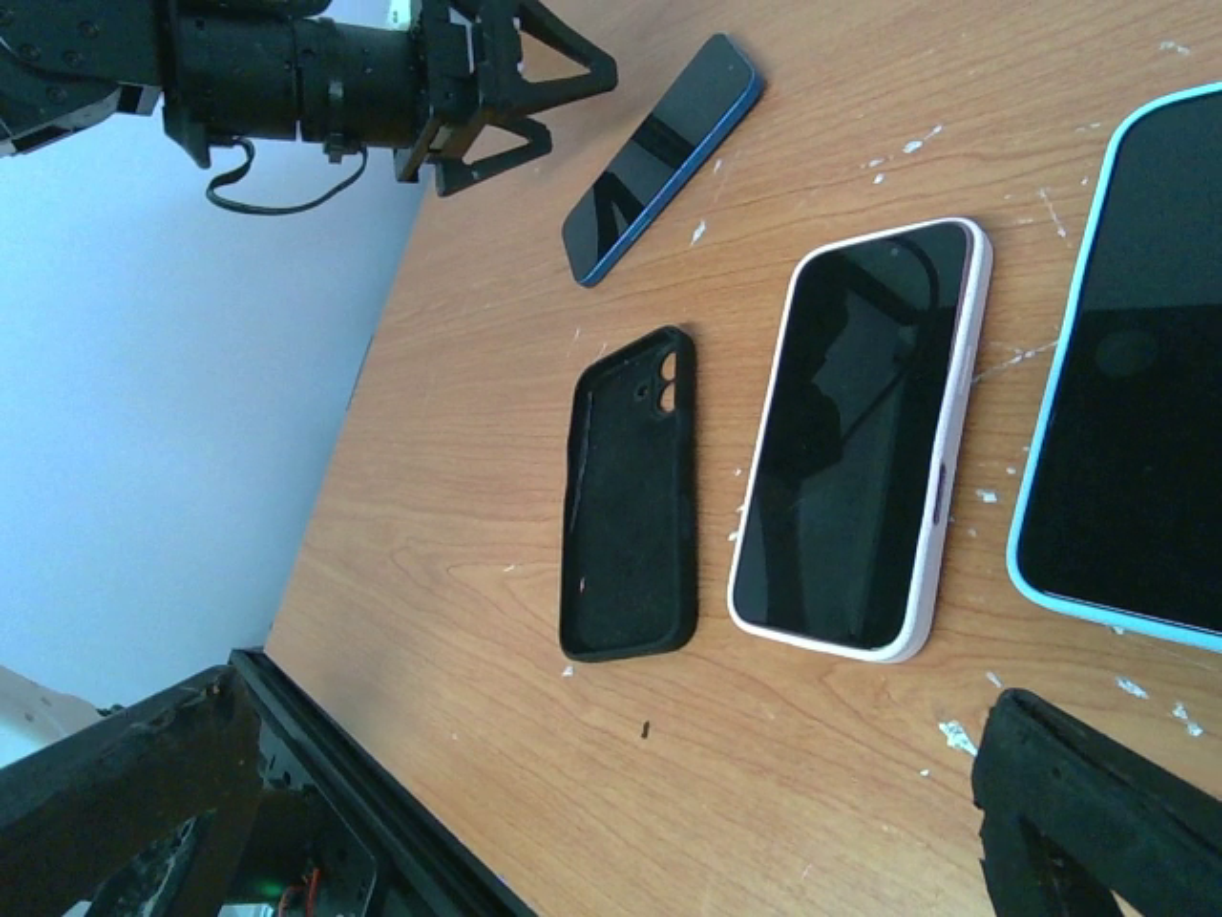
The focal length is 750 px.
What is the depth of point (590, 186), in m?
0.461
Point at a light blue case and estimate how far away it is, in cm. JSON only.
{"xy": [1096, 612], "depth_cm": 18.5}
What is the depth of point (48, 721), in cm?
35.5
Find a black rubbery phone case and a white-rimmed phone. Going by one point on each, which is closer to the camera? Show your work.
Black rubbery phone case: pixel (631, 495), depth ≈ 34.2 cm
White-rimmed phone: pixel (837, 553), depth ≈ 24.5 cm
Comparison: 24.5 < 34.2
Closer: white-rimmed phone
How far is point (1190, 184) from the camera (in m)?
0.199
